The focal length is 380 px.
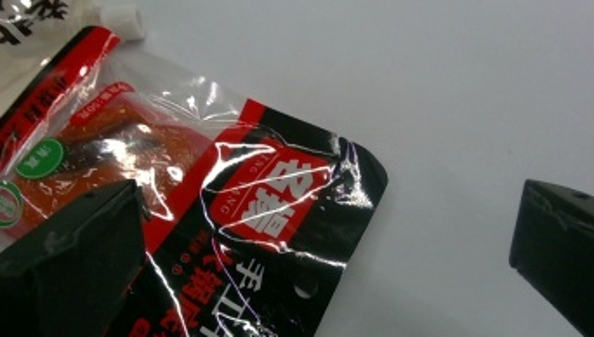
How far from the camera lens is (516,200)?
154mm

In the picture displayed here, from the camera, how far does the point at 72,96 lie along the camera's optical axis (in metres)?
0.16

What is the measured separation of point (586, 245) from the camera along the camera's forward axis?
0.07 meters

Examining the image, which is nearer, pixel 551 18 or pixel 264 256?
pixel 264 256

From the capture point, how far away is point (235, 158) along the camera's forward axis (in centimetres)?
14.6

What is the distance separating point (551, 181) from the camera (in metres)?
0.16

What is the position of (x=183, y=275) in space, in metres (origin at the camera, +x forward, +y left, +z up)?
(0.124, 0.038, -0.035)

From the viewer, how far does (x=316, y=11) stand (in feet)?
0.69

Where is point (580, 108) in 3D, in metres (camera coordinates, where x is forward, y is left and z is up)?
(0.178, -0.134, 0.028)

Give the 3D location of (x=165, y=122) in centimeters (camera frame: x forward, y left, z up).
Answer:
(14.9, 5.2, 1.8)

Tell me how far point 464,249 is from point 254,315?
0.08m

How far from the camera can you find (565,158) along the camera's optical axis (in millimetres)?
165

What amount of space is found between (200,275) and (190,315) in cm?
1.3

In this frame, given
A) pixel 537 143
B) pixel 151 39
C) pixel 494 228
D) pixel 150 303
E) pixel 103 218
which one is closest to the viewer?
pixel 103 218

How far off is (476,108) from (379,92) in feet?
0.15

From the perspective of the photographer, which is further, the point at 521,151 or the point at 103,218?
the point at 521,151

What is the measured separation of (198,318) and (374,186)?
79 mm

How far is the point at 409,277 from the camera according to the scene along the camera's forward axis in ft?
0.45

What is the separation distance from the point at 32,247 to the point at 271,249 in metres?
0.08

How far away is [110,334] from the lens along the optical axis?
114 millimetres

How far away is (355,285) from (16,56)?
189 mm

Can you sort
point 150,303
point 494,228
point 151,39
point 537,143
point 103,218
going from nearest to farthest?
point 103,218 → point 150,303 → point 494,228 → point 537,143 → point 151,39

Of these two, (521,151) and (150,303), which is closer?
(150,303)
